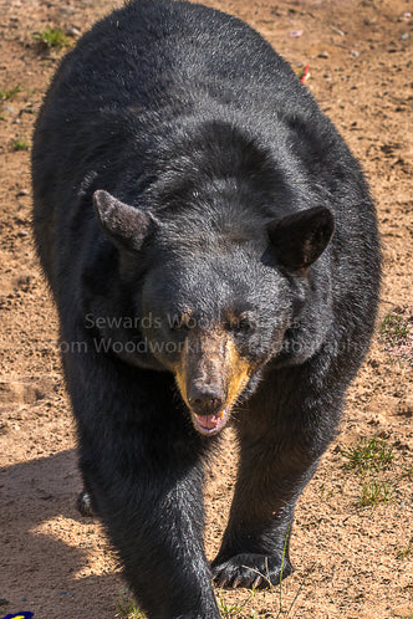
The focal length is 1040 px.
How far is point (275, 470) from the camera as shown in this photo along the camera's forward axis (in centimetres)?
520

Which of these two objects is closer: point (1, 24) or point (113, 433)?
point (113, 433)

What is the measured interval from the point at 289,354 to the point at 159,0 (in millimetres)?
2714

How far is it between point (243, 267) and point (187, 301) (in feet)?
0.95

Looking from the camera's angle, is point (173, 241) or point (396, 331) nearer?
point (173, 241)

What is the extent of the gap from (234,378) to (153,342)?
360 millimetres

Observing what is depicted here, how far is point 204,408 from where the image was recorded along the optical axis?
393cm

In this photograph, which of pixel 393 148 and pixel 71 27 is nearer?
pixel 393 148

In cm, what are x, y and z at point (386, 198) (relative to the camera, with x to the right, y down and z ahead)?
(150, -93, 869)

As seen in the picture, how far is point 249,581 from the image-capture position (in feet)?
17.8

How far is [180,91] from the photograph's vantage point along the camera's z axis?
4.95 metres

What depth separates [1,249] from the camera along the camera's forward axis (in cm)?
889

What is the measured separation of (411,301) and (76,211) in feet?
10.9

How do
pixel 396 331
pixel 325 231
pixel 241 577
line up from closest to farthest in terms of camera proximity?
pixel 325 231 → pixel 241 577 → pixel 396 331

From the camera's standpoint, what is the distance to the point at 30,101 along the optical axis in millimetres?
10507

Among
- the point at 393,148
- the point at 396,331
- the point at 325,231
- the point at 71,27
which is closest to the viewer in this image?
the point at 325,231

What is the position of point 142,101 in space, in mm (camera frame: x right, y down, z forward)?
(-309, -1005, 5034)

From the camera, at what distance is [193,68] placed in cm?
518

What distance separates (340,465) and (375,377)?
91 centimetres

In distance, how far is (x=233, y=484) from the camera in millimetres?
6428

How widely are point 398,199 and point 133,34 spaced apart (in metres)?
3.62

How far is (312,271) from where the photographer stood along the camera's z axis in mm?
4523

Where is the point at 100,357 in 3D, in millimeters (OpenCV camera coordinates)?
(-457, 206, 4452)
